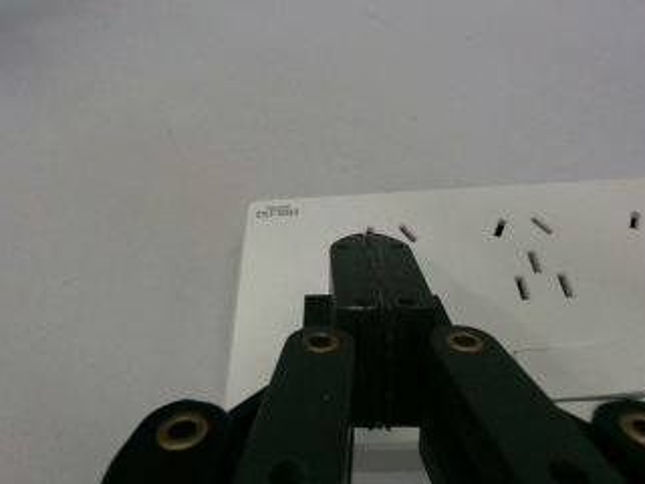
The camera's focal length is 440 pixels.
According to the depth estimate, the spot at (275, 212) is 154 millimeters from the camera.
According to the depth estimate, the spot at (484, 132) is 209 millimeters from the camera.
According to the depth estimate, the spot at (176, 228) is 185 millimeters from the camera.
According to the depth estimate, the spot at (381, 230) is 145 millimeters from the camera.
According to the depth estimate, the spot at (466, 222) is 145 millimeters from the camera.
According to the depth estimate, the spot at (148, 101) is 246 millimeters from the camera.
